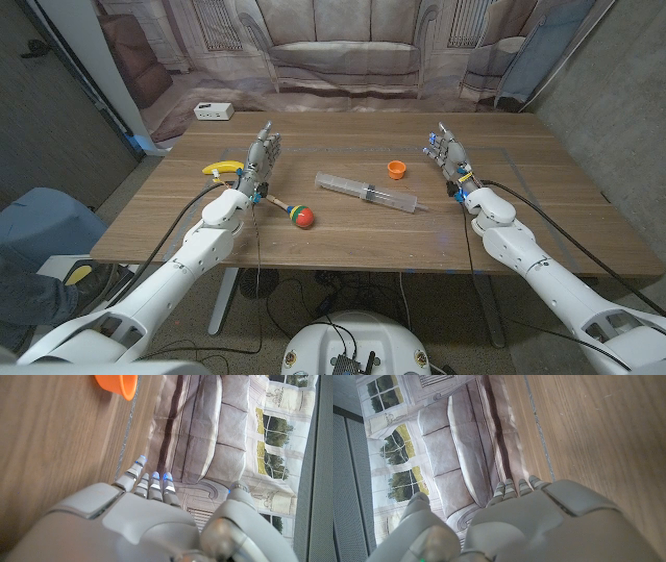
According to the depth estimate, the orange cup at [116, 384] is 5.6 inches from the camera.
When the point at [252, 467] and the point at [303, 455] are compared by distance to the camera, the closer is the point at [252, 467].
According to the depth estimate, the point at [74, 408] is 4.9 inches from the camera.
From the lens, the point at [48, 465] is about 4.3 inches away.
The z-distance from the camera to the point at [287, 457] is 24.7 inches.
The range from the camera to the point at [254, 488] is 22.2 inches.
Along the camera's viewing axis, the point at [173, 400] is 22.7 inches out.
